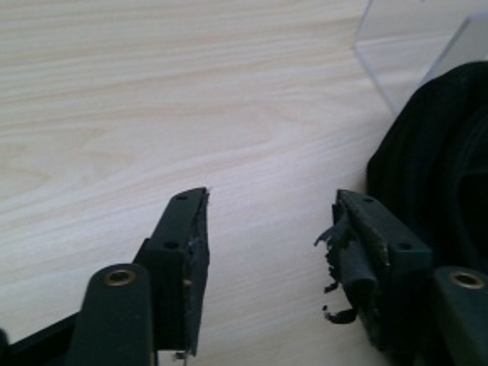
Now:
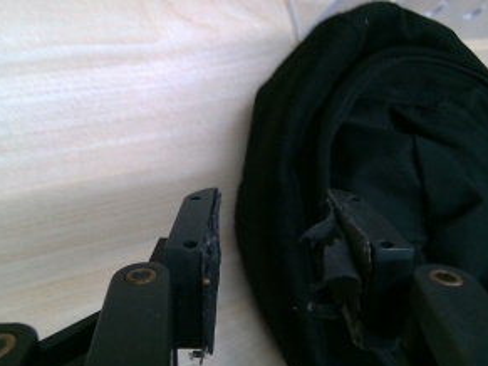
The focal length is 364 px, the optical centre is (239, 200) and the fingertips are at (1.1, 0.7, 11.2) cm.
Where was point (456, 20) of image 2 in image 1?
out of view
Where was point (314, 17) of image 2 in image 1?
[408, 96]
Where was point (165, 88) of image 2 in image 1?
[280, 177]
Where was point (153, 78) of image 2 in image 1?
[269, 170]
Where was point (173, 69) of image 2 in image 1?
[286, 161]
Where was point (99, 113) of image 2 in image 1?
[228, 204]
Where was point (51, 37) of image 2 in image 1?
[187, 152]
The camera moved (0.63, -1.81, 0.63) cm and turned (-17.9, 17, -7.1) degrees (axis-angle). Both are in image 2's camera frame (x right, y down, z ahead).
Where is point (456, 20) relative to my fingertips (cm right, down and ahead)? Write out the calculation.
Match in image 1: out of view, so can't triangulate
Depth by eye ≈ 26.4 cm
Right of the camera ≈ 15.9 cm
Down from the camera ≈ -13.2 cm
Offset = (right, down, depth) − fingertips = (15.9, -13.2, 26.4) − (1.1, 0.7, 11.2) = (14.8, -13.9, 15.2) cm
Between the fingers? no
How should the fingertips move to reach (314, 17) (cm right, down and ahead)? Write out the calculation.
Match in image 1: (408, 96)
Lens distortion: small
Corrected for the turn = (408, 96) rotated by (17.9, -17, 7.1) degrees = (322, -9)
Shift in y = -9 − 17 = -26 px
Pixels from centre = -9 − 200 = -209 px
Depth = (focal length × move down − pixels from centre × move ahead) ÷ shift = (364 × (-1.81) − (-209) × 0.63) ÷ (-26) = (-658.84 − (-131.67)) ÷ (-26) = -527.17 ÷ (-26) = 20.3 cm
Right of the camera = (x − centre x) × depth ÷ focal length = (314 − 239) × 20.3 ÷ 364 = 4.2 cm
Down from the camera = (y − centre y) × depth ÷ focal length = (17 − 200) × 20.3 ÷ 364 = -10.2 cm
Offset = (right, down, depth) − fingertips = (4.2, -10.2, 20.3) − (1.1, 0.7, 11.2) = (3.1, -10.9, 9.1) cm
Between the fingers? no
